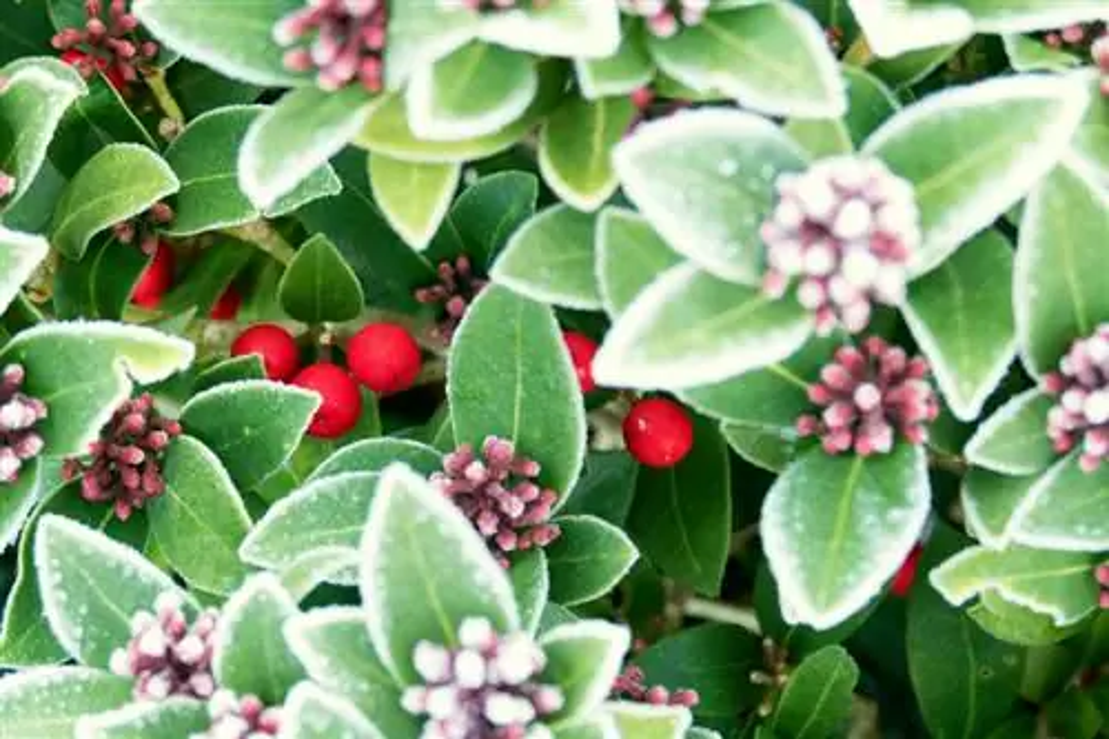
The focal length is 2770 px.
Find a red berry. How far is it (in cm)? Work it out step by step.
Location: (331, 400)
Endpoints: (320, 365), (342, 433)
Apparent size = sqrt((342 - 320)^2 + (433 - 365)^2) = 71 px
Actual size: about 1.4 cm
Distance = focal length * actual size / apparent size = 2770 * 1.4 / 71 = 54.6 cm
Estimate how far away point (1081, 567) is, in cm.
49.0
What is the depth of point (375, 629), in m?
0.439
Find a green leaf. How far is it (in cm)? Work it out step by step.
Location: (977, 154)
Endpoints: (917, 198), (1079, 85)
Apparent size = sqrt((1079 - 917)^2 + (198 - 85)^2) = 198 px
Actual size: about 3.1 cm
Distance = focal length * actual size / apparent size = 2770 * 3.1 / 198 = 43.4 cm
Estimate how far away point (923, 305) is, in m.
0.448
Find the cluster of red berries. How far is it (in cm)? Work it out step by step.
Location: (331, 380)
Endpoints: (231, 353), (418, 373)
Apparent size = sqrt((418 - 231)^2 + (373 - 353)^2) = 188 px
Actual size: about 3.6 cm
Distance = focal length * actual size / apparent size = 2770 * 3.6 / 188 = 53.0 cm
